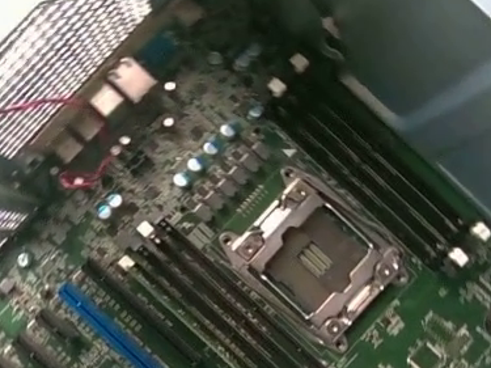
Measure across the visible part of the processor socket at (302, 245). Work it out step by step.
Real size ≈ 8.6 cm
Opposite edges: (262, 212), (372, 302)
Apparent size = sqrt((372 - 262)^2 + (302 - 212)^2) = 142 px
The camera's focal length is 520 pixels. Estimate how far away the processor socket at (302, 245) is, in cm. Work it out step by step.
Distance = focal length * real size / apparent size = 520 * 8.6 / 142 = 31.5 cm
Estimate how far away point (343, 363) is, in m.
0.317
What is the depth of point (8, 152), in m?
0.272
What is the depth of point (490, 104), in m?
0.228
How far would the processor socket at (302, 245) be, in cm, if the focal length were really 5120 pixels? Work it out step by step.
Distance = focal length * real size / apparent size = 5120 * 8.6 / 142 = 310.1 cm
